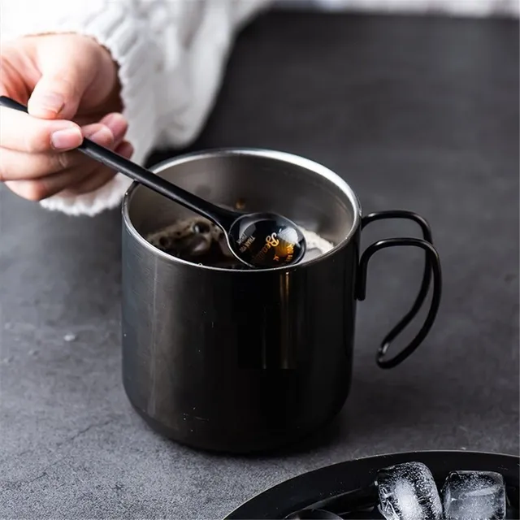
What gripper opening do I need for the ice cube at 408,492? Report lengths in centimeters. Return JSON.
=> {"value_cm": 2.0}
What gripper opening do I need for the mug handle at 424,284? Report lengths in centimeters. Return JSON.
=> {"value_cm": 2.9}
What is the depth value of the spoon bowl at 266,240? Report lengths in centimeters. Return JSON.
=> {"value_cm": 45.1}
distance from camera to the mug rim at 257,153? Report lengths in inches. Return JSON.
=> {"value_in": 18.9}
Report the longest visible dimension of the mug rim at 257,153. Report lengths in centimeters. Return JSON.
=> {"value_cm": 8.3}
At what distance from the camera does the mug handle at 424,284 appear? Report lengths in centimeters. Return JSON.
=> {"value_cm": 47.4}
